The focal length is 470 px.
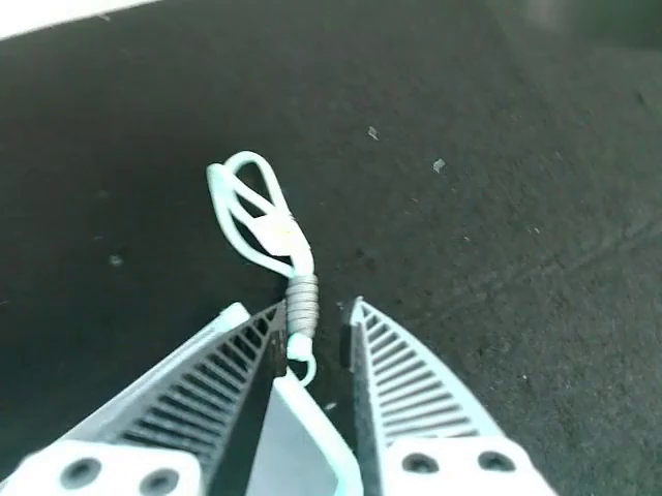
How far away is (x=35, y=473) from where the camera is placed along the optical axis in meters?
0.069

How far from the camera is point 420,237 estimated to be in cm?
27.2

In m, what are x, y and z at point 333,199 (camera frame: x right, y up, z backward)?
(0.008, 0.024, -0.275)

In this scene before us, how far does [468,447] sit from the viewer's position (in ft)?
0.252

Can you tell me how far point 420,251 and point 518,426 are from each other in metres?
0.105

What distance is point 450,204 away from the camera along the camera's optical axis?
0.277 metres

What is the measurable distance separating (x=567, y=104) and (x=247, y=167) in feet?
0.673

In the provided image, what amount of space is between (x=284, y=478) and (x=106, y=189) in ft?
0.619

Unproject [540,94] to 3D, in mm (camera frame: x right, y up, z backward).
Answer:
(141, 93, -302)

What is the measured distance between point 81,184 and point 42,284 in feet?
0.202

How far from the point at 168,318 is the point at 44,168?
0.119 meters

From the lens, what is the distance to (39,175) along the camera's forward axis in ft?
0.916

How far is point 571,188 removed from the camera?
28.2 centimetres

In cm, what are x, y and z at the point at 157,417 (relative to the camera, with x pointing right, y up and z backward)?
(-3.0, -3.3, -8.8)

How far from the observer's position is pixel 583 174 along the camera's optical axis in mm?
286

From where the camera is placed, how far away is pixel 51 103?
0.289 m

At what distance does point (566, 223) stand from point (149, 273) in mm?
242

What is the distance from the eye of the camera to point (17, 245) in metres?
0.267
